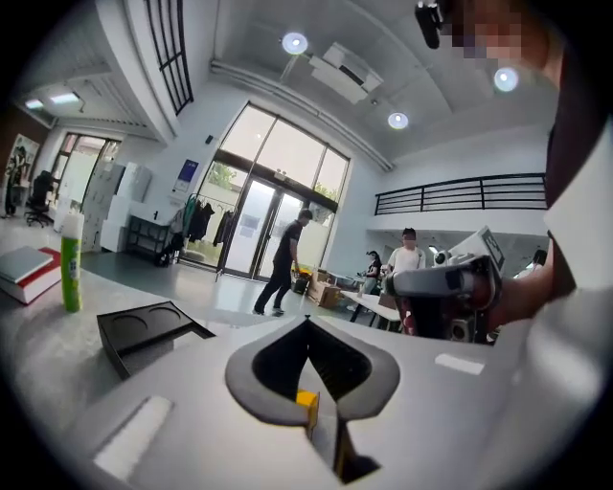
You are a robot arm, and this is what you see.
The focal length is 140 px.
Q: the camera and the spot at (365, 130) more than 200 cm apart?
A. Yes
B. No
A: A
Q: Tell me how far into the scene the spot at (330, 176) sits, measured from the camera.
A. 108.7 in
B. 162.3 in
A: B
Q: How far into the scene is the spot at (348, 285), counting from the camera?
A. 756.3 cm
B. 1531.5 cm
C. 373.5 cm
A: C
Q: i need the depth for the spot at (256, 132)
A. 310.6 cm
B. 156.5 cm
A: A
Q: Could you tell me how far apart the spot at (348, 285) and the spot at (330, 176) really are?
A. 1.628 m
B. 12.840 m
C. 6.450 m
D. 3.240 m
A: D
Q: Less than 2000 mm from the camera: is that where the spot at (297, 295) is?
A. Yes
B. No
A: B
